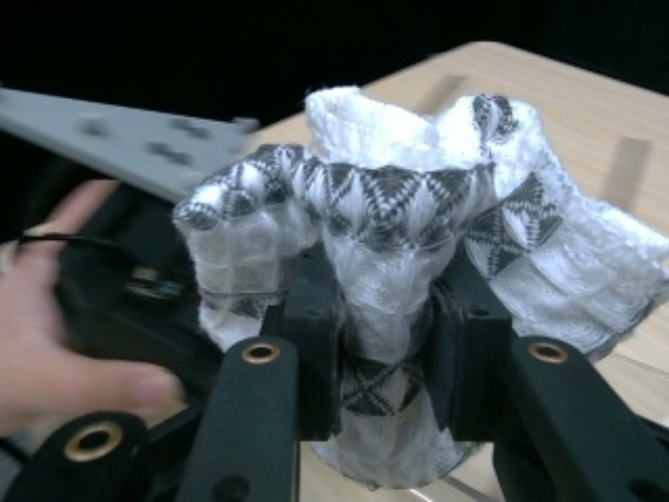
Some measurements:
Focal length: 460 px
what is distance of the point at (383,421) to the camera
About 88 millimetres.

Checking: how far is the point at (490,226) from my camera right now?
About 90 millimetres.

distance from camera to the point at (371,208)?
About 73 millimetres.

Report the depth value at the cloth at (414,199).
About 73 millimetres.

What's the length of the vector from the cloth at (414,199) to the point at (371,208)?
About 7 millimetres.

